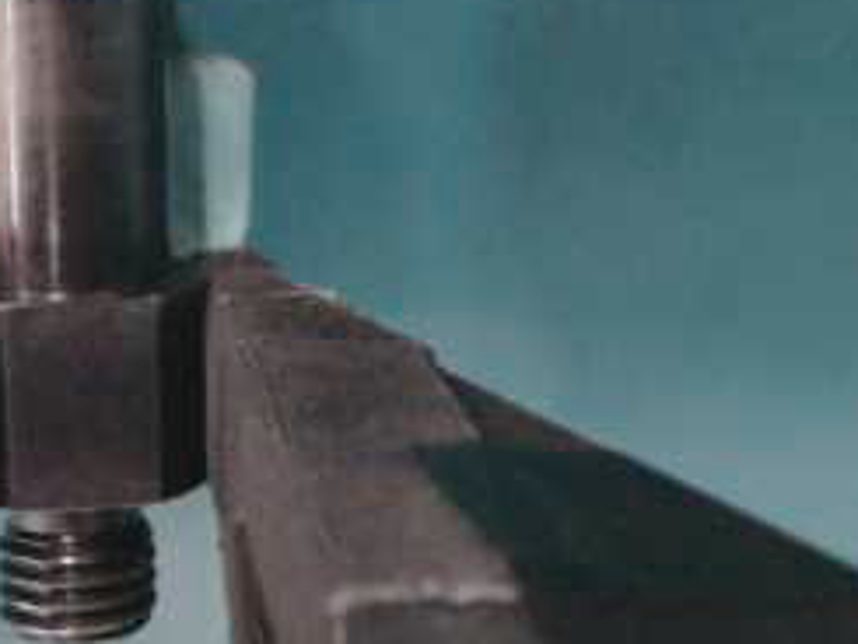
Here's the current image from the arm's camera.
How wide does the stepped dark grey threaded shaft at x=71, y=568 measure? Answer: roughly 11 mm
